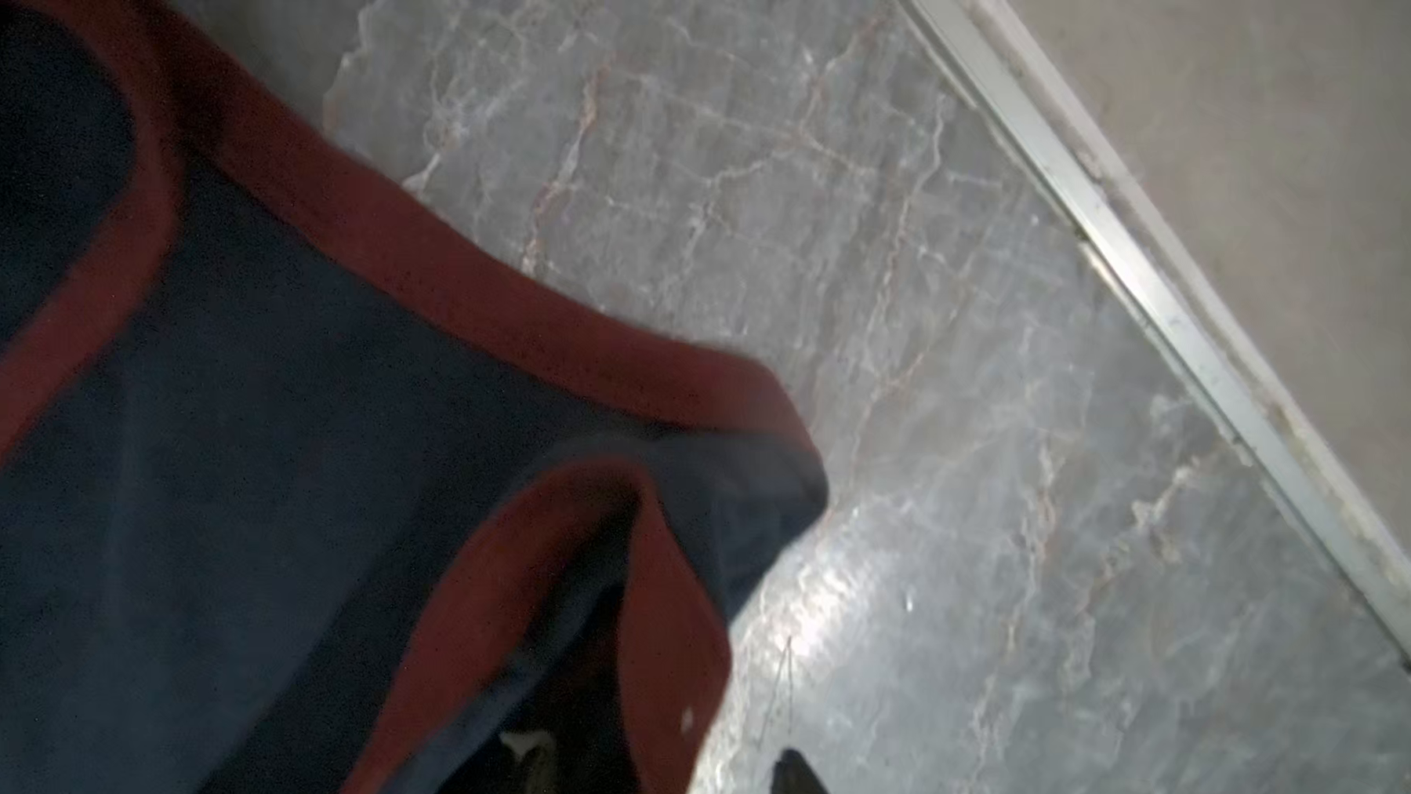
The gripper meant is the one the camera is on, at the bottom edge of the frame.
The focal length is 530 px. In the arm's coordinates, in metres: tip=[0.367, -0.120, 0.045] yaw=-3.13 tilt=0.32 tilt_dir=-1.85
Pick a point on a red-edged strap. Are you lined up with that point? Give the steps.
Red-edged strap: pixel (89, 305)
Spot straight below the gripper: (651, 674)
Error right in the picture: about -0.102 m
Error up in the picture: about 0.077 m
Picture right, in the arm's axes = (cos(yaw), sin(yaw)) = (cos(-3.13), sin(-3.13)) = (-1.000, -0.012)
Picture up, in the arm's axes = (-sin(yaw), cos(yaw)) = (0.012, -1.000)
Move = error right * picture right + error up * picture up = -0.102 * (-1.000, -0.012) + 0.077 * (0.012, -1.000) = (0.103, -0.076) m
Goal = tip + move = (0.367, -0.120) + (0.103, -0.076) = (0.470, -0.196) m
Distance to move = sqrt(0.103^2 + (-0.076)^2) = 0.128 m
Lined up (within 0.02 m)? 0.128 >= 0.02, so no
